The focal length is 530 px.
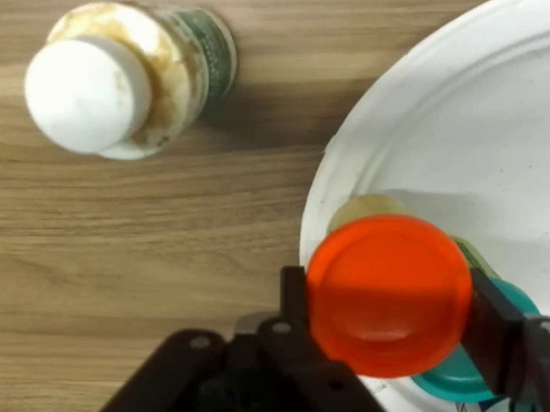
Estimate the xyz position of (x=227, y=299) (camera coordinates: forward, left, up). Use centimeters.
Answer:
(25.7, 2.3, -4.5)

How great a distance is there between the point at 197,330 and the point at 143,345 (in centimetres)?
16.8

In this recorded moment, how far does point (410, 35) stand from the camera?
7.99 inches

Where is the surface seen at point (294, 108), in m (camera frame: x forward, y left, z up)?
(0.218, -0.008, 0.039)

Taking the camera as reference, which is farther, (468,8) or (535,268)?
(535,268)

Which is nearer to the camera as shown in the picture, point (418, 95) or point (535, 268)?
point (418, 95)

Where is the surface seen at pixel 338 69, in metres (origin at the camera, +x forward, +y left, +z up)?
(0.211, -0.025, 0.053)

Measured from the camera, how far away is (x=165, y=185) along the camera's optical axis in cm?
23.7

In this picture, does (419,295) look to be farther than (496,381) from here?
Yes

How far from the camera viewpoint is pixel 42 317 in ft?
0.90

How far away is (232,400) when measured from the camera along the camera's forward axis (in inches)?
4.50

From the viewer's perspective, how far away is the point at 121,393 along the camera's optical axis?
0.10 metres

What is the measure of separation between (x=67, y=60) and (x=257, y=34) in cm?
10.1

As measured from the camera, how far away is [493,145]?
212mm

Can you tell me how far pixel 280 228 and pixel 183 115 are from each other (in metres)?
0.10

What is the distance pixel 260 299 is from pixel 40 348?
124mm

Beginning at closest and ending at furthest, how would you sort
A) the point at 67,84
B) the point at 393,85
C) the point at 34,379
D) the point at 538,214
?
the point at 67,84, the point at 393,85, the point at 538,214, the point at 34,379

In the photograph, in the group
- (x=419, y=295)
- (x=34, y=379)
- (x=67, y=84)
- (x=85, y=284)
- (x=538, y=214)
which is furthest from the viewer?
(x=34, y=379)

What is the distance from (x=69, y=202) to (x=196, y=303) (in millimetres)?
75

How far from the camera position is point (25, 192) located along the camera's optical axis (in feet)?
0.81

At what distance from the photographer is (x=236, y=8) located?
0.679 feet

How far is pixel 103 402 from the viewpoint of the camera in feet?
0.95

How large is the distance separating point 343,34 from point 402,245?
93 millimetres
